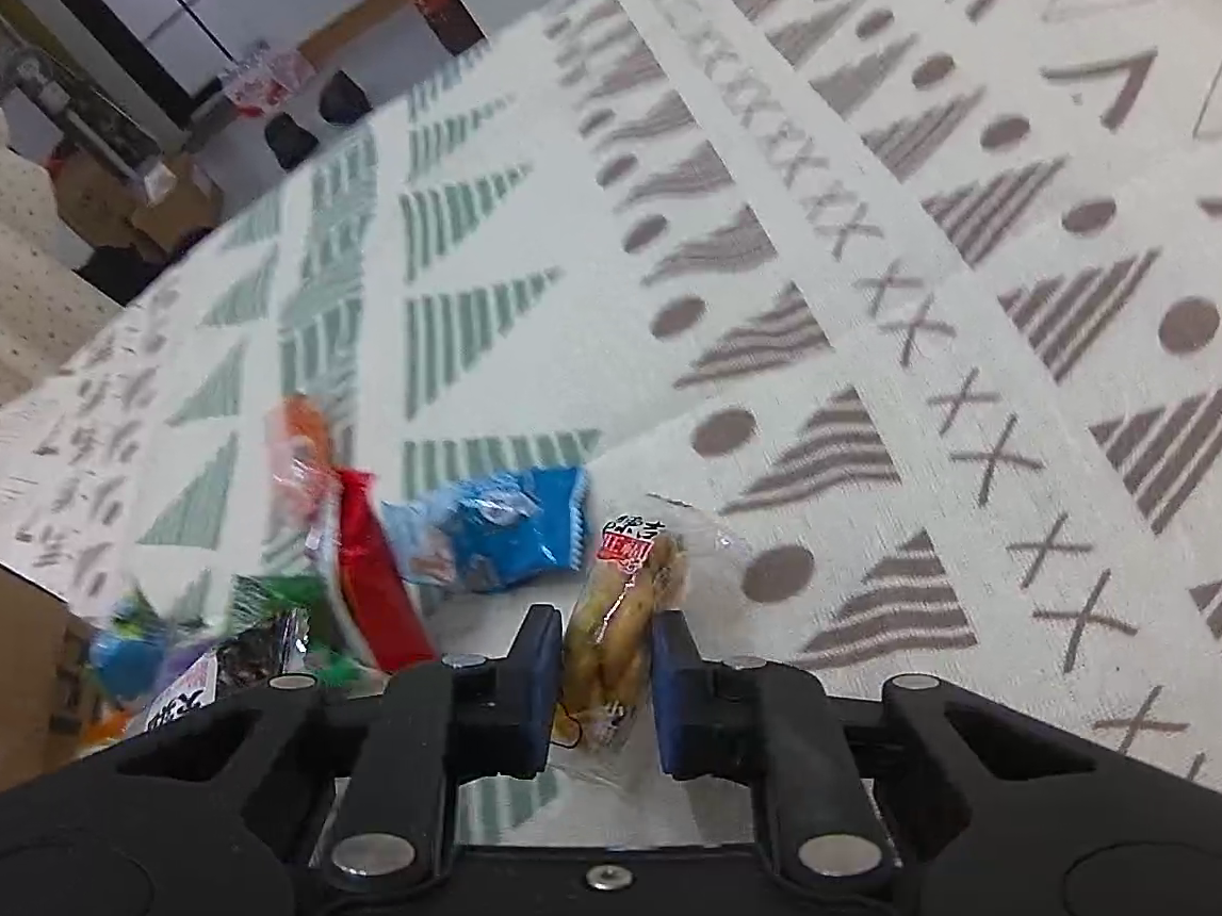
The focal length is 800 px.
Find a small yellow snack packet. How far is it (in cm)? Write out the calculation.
Location: (617, 622)
Edge pixels: (578, 748), (654, 521)
Apparent size = √((654 - 578)² + (748 - 521)²) = 239 px
True size ≈ 4.4 cm
Distance = focal length × true size / apparent size = 800 × 4.4 / 239 = 14.7 cm
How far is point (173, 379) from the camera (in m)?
0.42
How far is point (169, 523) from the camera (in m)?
0.34
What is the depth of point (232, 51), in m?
2.65
